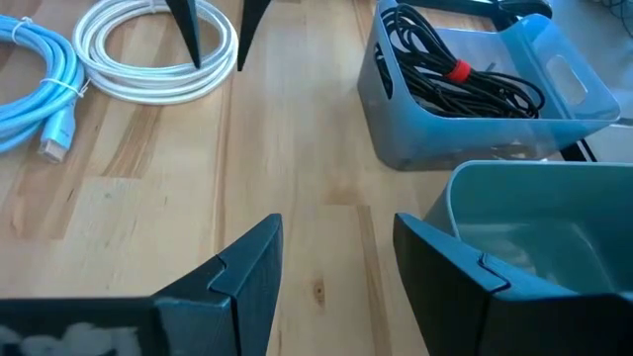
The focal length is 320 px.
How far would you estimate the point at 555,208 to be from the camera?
27.1 centimetres

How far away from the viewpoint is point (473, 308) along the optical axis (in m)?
0.064

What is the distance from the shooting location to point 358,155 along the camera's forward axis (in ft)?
0.952

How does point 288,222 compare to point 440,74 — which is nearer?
point 288,222

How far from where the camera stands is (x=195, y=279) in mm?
64

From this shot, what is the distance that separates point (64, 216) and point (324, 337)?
19.5 cm

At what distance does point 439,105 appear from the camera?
0.280 meters

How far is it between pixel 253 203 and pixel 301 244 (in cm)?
4.9

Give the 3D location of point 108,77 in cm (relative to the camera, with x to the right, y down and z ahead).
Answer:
(-17.1, -8.4, 26.6)

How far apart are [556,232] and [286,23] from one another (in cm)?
34.5

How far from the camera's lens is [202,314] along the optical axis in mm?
45

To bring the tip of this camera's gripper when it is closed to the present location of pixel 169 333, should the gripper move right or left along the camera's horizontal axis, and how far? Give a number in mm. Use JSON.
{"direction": "left", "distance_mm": 27}

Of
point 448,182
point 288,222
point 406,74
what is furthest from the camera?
point 406,74

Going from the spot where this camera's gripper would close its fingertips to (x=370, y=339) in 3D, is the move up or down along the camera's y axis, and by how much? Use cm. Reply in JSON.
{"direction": "down", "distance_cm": 9.1}

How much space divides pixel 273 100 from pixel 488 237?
225mm

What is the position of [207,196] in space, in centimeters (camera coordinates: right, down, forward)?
(-8.1, 1.4, 24.4)

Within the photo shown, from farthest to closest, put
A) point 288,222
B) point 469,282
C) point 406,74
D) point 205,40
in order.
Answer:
point 205,40, point 406,74, point 288,222, point 469,282

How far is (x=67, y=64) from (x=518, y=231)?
1.314 feet

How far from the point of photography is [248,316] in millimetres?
67

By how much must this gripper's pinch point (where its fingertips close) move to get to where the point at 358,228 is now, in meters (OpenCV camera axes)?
(0.025, 0.022, 0.145)

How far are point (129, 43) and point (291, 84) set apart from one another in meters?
0.159

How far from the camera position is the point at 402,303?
0.232 metres

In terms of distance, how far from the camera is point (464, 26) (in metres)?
0.438

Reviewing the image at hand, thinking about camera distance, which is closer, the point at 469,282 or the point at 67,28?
the point at 469,282

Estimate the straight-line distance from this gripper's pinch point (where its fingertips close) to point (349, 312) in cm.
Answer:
13.6

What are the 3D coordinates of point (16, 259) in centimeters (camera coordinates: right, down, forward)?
(-18.6, 5.1, 20.0)
